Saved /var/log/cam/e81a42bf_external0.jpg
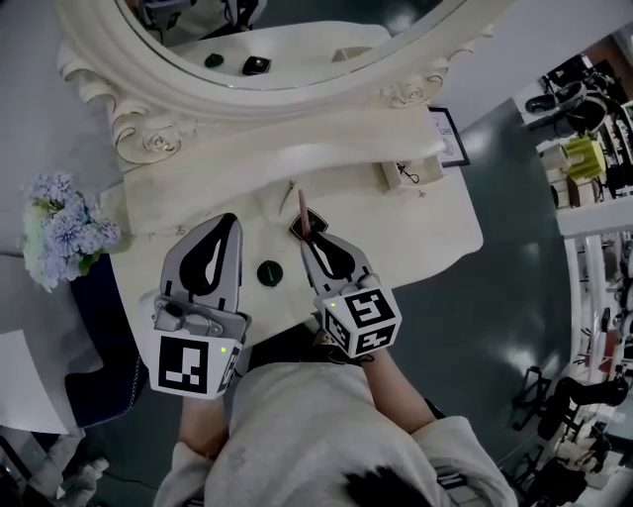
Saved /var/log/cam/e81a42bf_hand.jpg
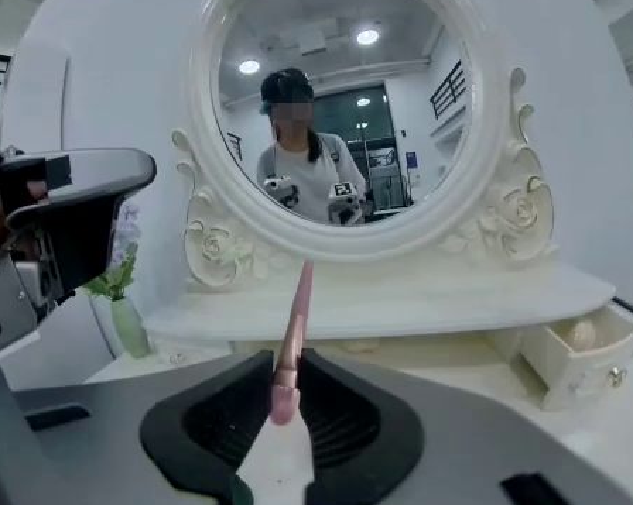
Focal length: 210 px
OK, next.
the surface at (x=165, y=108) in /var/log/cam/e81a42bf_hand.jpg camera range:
32.5 centimeters.
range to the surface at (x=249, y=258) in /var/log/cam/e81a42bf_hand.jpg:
36.0 centimeters.
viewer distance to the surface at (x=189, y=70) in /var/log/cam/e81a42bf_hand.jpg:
28.6 centimeters.
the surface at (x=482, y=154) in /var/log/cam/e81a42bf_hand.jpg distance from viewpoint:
25.2 centimeters.
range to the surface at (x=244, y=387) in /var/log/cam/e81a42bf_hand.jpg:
7.5 centimeters.
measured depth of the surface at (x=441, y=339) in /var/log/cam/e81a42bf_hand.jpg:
31.3 centimeters.
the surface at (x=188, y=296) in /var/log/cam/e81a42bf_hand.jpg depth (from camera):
39.7 centimeters.
